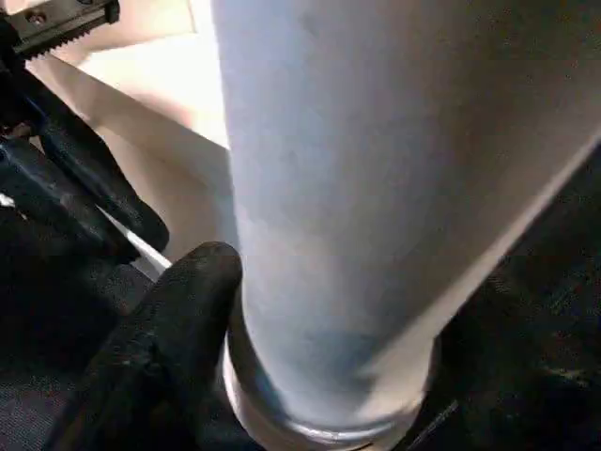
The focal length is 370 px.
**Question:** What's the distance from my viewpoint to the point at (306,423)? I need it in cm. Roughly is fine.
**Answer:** Depth: 8 cm.

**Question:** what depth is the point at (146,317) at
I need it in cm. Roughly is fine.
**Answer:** Around 7 cm.

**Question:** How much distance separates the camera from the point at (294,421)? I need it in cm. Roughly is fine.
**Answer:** Somewhere near 8 cm.

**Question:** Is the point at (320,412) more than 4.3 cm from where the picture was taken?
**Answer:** yep

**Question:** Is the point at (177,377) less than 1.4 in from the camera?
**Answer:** nope

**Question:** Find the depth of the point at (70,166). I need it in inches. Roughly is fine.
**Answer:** Its depth is about 7 in.

